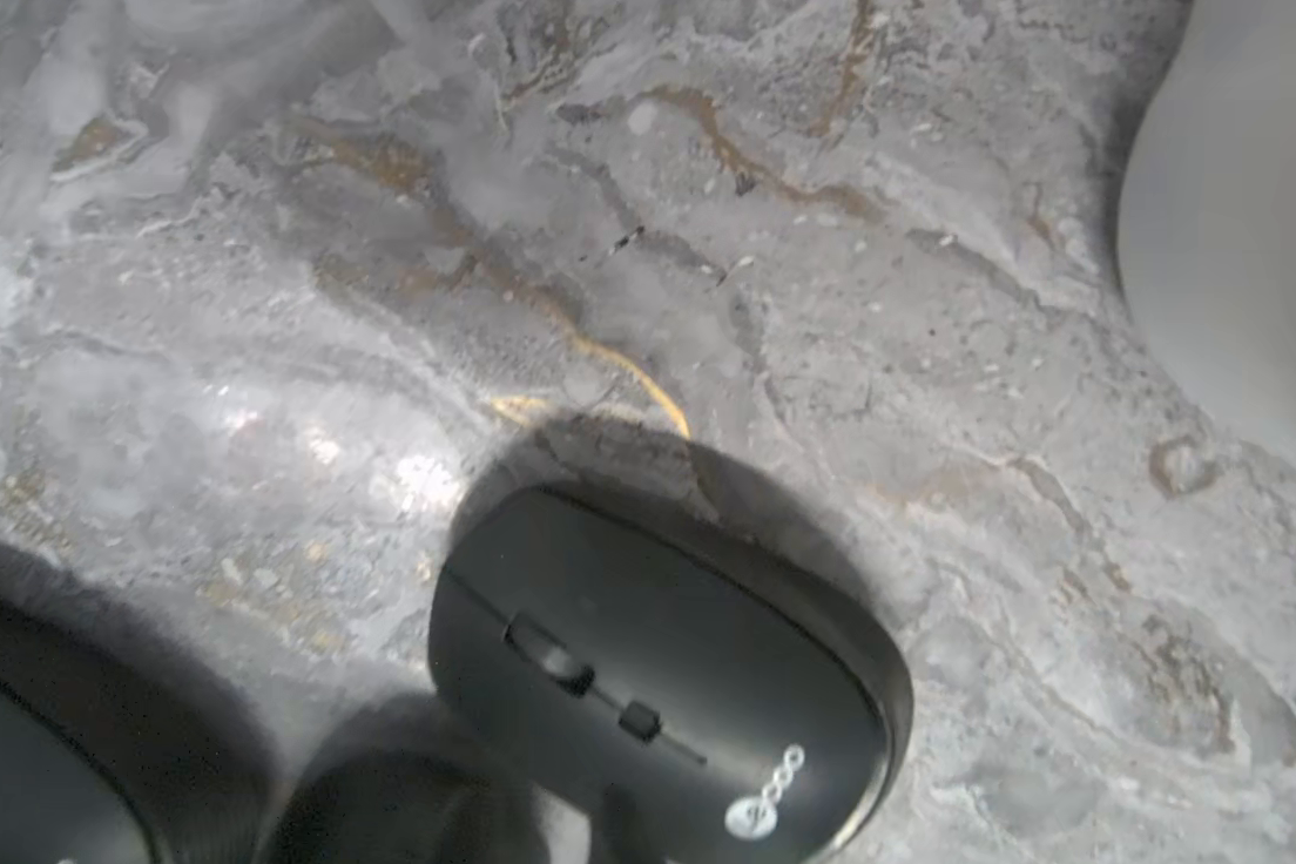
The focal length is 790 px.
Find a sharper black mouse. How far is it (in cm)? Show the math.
Position in the image: (648, 659)
Endpoints: (447, 558), (883, 793)
Apparent span = √((883 − 447)² + (793 − 558)²) = 495 px
Physical span ≈ 8.8 cm
Distance = focal length × physical span ÷ apparent span = 790 × 8.8 ÷ 495 = 14.0 cm
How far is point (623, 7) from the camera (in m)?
0.132
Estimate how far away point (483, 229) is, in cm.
14.3
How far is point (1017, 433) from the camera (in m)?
0.153
